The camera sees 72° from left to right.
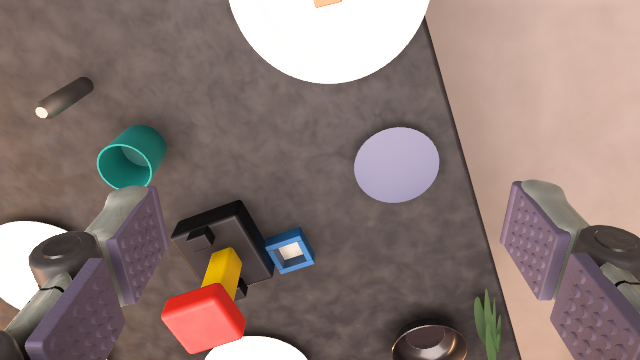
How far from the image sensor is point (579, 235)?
0.107 meters

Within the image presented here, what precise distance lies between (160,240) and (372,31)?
616 mm

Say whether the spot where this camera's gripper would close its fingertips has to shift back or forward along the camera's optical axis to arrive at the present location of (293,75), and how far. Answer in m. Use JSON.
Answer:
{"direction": "forward", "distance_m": 0.570}

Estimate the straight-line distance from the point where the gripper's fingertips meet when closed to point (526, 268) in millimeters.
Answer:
57

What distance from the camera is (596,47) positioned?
1.474 m

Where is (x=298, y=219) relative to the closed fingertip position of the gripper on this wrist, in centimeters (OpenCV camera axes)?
(-4.6, 6.6, 72.1)

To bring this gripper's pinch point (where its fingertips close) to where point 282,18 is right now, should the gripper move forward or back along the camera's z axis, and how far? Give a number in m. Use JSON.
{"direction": "forward", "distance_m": 0.537}

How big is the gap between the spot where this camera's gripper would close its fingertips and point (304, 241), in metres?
0.726

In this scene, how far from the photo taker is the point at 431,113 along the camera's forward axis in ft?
2.477

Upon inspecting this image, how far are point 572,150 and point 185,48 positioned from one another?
4.919 ft

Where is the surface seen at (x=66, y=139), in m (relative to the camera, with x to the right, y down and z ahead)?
(-0.446, -0.071, 0.781)

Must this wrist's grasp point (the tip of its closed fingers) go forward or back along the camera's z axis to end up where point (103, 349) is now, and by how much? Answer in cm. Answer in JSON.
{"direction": "back", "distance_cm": 3.6}

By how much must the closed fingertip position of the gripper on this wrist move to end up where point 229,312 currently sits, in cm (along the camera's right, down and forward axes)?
(-14.3, 19.3, 54.2)

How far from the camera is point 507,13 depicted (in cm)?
142.3

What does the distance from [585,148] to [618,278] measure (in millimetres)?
1816

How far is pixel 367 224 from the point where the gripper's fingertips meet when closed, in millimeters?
736

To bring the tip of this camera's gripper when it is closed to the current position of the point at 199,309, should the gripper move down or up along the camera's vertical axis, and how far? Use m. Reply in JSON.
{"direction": "down", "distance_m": 0.183}

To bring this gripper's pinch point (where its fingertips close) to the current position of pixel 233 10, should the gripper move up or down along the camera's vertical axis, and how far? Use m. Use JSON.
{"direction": "up", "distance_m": 0.263}

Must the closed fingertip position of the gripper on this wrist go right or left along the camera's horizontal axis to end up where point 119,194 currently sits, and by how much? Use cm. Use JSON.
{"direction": "left", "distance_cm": 6.2}

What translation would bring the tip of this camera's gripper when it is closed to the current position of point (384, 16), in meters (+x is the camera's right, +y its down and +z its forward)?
(0.094, -0.258, 0.535)
